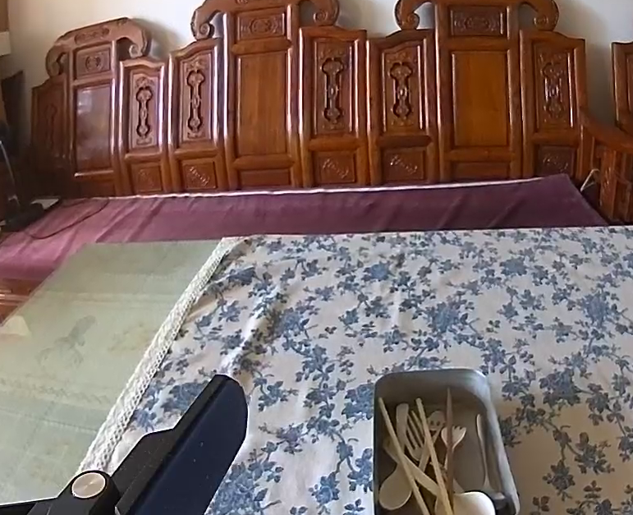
### From the camera, how far is the surface at (201, 72)?
1.66 m

### From the camera, how far is the surface at (75, 141)?
1.83 m

### From the camera, how far is the surface at (277, 44)?
1.57 m

